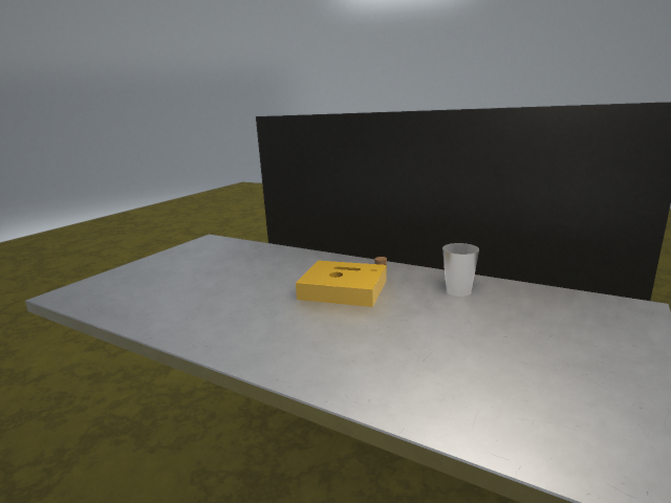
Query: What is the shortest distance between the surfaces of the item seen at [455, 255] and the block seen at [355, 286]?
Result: 13.0 centimetres.
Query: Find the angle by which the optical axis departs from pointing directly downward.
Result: 71 deg.
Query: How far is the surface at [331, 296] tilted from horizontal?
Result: 90 deg.
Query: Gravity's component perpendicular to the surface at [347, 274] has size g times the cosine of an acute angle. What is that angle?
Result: 3 deg.
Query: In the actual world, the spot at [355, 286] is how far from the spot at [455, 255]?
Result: 20.8 centimetres.
